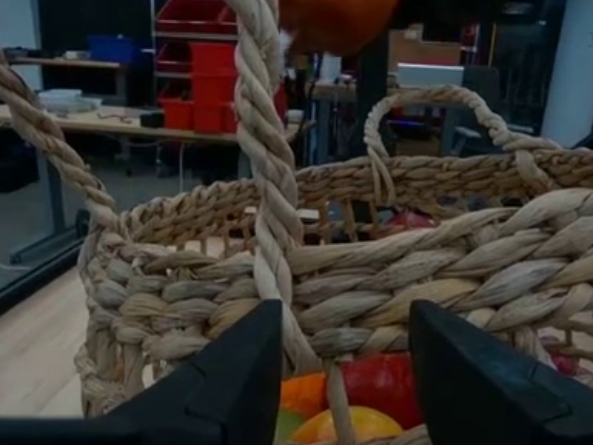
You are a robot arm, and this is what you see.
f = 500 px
### How far is pixel (x=131, y=327) from where the picture was taken (cm)? Use a full sentence.
Relative to the camera, pixel (x=131, y=327) sits at a depth of 13.9 centimeters.

### Is pixel (x=379, y=290) further back in the scene than pixel (x=54, y=345)? True or false?
False

### For pixel (x=338, y=408) and pixel (x=82, y=19), which is farther from the camera? Use a full sentence.
In terms of distance to the camera, between pixel (x=338, y=408) and pixel (x=82, y=19) the larger belongs to pixel (x=82, y=19).

### Along the viewing direction, how far away is pixel (x=31, y=31) (cm)? Tell me briefly.
Pixel (x=31, y=31) appears at a camera distance of 444.1 centimeters.

### Pixel (x=82, y=19) from pixel (x=379, y=290), distance (cm)? Use a full sentence.
In the real scene, pixel (x=82, y=19) and pixel (x=379, y=290) are separated by 494.6 centimeters, point to point.

### Determine whether pixel (x=589, y=234) is located at a distance greater than 7 centimeters from the camera. True or false?
True

